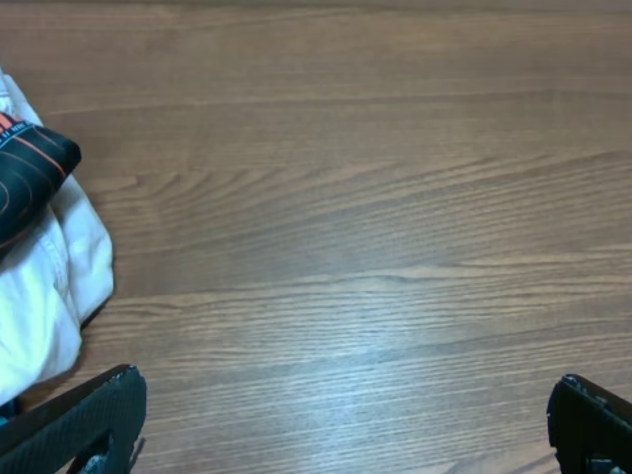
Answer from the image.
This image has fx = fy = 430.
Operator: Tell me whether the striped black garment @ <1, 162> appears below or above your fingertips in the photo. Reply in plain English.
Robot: In the photo, the striped black garment @ <1, 162> is above the fingertips.
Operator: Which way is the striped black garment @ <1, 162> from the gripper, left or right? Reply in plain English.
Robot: In this image, the striped black garment @ <1, 162> sits on the gripper's left.
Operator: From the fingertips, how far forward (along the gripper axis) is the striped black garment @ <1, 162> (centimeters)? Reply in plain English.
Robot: The fingertips would draw level with the striped black garment @ <1, 162> after a forward move of 19.8 centimeters.
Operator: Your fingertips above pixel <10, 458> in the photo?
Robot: Yes.
